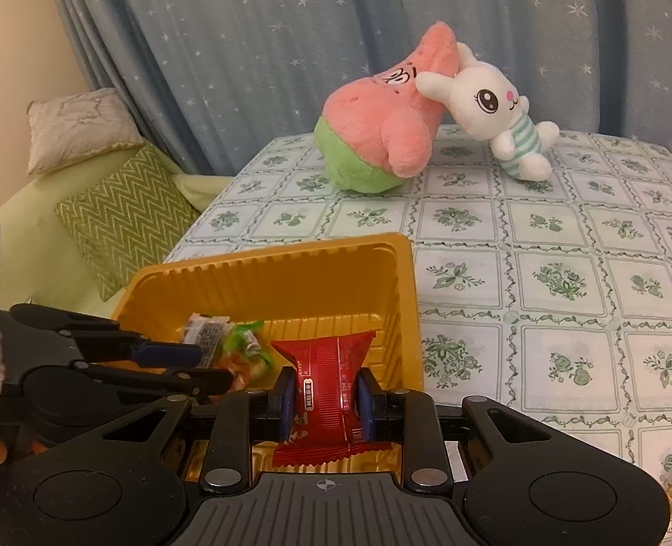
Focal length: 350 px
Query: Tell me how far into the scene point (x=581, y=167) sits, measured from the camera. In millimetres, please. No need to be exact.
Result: 394
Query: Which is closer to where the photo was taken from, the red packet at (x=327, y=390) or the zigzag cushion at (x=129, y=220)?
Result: red packet
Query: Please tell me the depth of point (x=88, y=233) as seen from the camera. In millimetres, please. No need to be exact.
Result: 894
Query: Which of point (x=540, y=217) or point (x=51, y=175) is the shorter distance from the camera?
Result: point (x=540, y=217)
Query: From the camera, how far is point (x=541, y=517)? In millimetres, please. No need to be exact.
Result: 40
